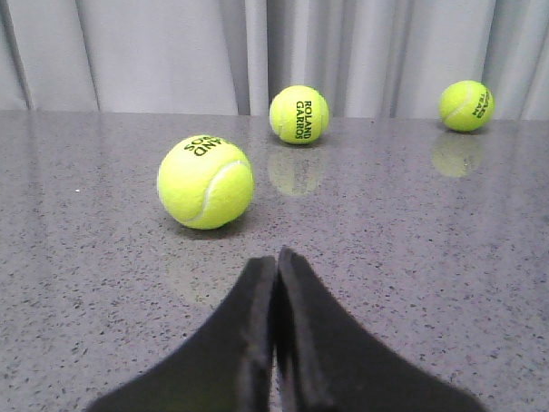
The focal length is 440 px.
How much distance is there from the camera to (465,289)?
10.65 inches

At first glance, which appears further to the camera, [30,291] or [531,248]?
[531,248]

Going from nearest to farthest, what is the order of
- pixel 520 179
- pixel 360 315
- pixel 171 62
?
pixel 360 315
pixel 520 179
pixel 171 62

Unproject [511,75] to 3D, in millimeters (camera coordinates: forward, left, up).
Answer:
(627, -336, 185)

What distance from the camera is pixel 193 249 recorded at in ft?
1.00

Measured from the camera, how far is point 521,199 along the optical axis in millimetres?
391

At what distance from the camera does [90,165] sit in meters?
0.44

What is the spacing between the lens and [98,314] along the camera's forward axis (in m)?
0.24

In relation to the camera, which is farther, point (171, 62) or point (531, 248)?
point (171, 62)

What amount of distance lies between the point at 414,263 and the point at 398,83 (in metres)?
0.44

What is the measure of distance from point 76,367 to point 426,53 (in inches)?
23.19

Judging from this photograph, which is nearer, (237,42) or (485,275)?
(485,275)

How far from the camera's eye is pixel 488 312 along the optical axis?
0.25 metres

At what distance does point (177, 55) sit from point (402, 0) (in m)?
0.32

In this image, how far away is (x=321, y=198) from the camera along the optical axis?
1.257ft

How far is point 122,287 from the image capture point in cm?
26.4

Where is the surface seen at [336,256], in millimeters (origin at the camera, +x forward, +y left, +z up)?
(299, -41, -34)

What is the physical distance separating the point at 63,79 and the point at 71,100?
29 mm

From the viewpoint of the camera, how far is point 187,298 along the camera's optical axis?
0.26 metres

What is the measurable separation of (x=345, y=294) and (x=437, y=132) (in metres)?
0.39

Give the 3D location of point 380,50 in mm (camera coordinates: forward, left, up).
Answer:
(609, -147, 216)

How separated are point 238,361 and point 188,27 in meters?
0.58

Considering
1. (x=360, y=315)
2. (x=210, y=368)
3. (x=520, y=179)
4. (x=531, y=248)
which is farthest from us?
(x=520, y=179)
